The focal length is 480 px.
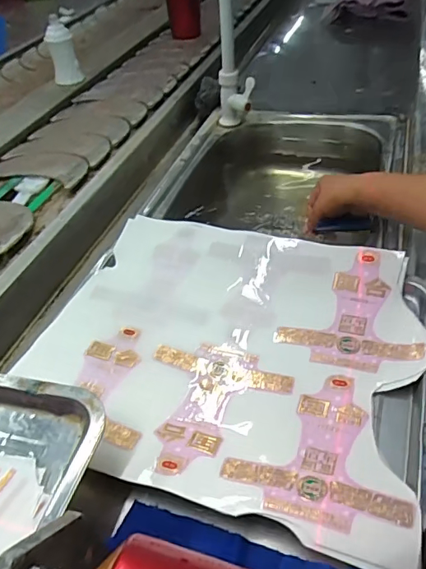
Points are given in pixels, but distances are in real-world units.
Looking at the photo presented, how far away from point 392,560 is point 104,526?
20.5cm

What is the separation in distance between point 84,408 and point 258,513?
0.499ft

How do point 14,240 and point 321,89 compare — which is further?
point 321,89

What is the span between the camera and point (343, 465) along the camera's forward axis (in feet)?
1.207

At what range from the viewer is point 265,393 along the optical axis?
431mm

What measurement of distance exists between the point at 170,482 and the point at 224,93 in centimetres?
73.1

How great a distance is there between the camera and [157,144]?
0.911 m

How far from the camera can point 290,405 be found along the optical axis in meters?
0.420

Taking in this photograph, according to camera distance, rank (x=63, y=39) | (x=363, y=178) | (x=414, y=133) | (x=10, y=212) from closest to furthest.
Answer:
(x=363, y=178), (x=10, y=212), (x=414, y=133), (x=63, y=39)

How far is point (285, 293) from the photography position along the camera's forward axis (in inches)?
20.39

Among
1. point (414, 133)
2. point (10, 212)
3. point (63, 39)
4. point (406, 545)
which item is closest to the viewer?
point (406, 545)

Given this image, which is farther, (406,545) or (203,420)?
(203,420)

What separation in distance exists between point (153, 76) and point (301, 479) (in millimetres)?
964

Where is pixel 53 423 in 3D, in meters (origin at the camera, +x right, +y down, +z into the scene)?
(-0.126, 0.110, 0.376)

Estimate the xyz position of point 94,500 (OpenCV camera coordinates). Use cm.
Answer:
(-9.2, 16.8, 36.7)

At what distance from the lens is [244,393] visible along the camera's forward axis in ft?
1.421

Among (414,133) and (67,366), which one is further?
(414,133)

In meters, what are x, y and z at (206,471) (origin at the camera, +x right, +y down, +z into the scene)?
(-0.005, 0.145, 0.368)

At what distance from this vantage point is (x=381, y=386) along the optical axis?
1.378ft

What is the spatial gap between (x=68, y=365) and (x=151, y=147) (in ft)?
1.769

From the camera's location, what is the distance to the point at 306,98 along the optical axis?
1.074 meters

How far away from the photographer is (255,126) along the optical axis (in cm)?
94.0

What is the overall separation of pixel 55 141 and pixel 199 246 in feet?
1.454
